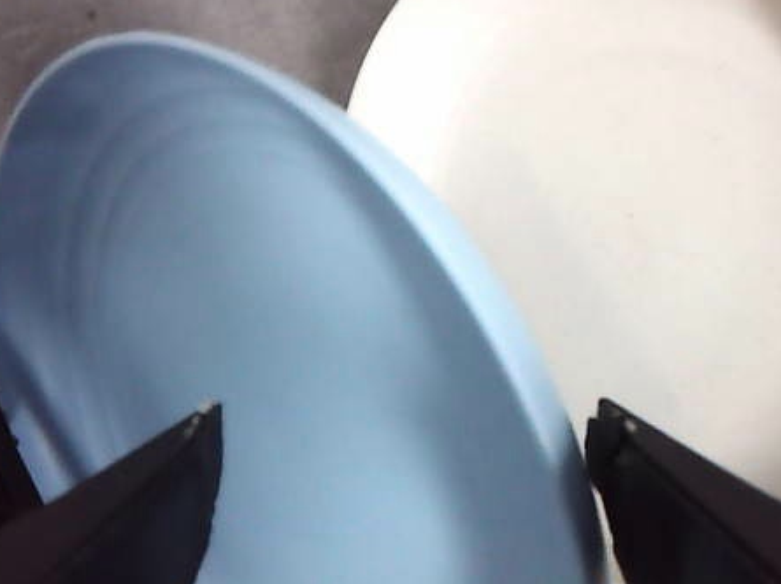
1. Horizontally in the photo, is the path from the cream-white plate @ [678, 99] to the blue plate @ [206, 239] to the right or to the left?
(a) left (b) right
(a)
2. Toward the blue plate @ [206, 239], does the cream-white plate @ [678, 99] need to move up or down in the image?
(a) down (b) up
(a)
